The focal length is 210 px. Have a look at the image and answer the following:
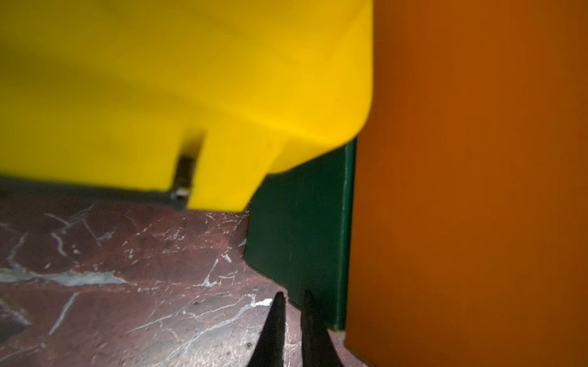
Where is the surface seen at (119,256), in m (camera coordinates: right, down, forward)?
(-0.117, 0.047, 0.138)

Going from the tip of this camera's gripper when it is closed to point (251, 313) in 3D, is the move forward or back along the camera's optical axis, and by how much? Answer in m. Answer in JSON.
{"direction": "forward", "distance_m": 0.088}

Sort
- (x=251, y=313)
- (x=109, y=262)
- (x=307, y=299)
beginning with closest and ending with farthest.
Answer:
(x=307, y=299) < (x=109, y=262) < (x=251, y=313)

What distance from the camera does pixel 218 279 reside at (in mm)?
171

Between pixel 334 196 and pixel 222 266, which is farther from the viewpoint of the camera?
pixel 222 266

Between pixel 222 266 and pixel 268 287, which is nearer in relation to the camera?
pixel 222 266

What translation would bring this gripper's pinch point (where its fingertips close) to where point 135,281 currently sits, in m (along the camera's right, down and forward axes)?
(-0.109, 0.014, 0.046)

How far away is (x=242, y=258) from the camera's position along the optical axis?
18.3 cm

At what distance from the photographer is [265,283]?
0.193m

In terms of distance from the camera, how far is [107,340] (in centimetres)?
13.1

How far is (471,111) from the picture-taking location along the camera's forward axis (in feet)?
0.204

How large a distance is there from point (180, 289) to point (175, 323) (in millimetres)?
22

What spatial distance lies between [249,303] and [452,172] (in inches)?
7.10

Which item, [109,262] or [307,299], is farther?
[109,262]

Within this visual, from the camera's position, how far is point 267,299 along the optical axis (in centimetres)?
19.2

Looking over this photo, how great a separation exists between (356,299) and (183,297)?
5.26 inches

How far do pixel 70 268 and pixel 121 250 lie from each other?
25mm

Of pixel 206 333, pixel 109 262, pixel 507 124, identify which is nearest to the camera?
pixel 507 124

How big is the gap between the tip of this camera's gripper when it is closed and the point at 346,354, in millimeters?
206

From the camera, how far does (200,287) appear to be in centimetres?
16.3

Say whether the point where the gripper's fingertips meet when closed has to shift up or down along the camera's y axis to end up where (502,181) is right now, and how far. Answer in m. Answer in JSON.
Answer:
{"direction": "up", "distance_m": 0.051}

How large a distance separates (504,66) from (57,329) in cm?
23.4

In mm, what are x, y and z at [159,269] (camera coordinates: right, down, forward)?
(-97, 59, 150)

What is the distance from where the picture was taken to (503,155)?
2.20 inches

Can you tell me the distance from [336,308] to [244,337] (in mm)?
127

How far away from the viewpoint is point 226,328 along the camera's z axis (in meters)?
0.170

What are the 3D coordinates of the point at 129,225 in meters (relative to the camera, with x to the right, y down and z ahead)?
(-0.114, 0.028, 0.143)
